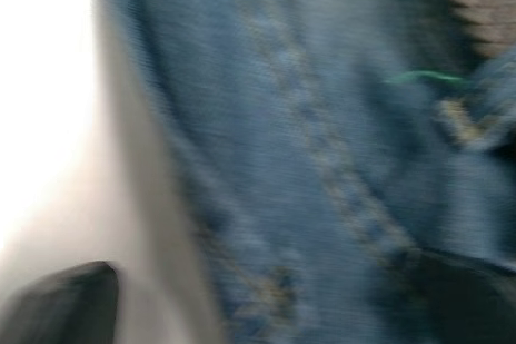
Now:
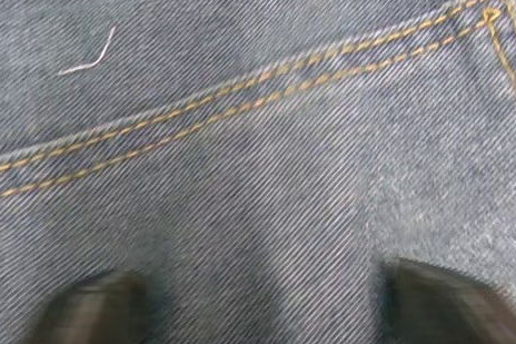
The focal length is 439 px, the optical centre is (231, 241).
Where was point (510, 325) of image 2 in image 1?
on the gripper
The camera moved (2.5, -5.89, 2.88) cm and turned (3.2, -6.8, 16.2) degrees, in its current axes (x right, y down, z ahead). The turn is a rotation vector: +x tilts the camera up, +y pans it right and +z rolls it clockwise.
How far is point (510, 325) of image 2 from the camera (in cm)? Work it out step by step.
In image 1: it moves with the camera, so can't triangulate
Depth ≈ 6.7 cm
